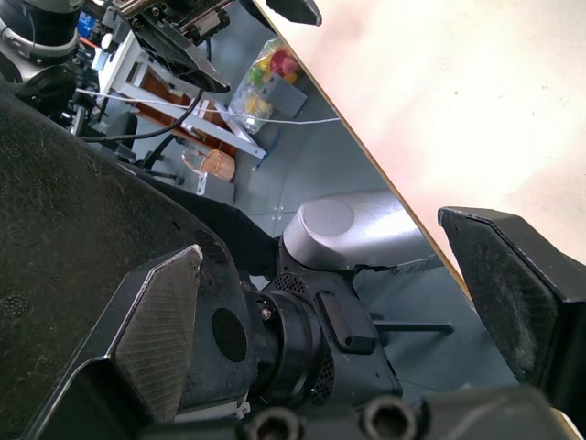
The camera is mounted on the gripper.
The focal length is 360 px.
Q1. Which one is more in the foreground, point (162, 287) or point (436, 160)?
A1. point (162, 287)

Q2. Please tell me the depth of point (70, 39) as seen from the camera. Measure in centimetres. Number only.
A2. 32.6

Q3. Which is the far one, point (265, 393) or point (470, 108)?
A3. point (265, 393)

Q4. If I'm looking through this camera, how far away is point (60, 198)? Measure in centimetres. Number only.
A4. 17.3

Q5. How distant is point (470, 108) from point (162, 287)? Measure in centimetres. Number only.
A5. 17.9

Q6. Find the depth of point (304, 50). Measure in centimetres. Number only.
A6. 30.9

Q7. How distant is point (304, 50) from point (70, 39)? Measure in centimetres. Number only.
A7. 21.7

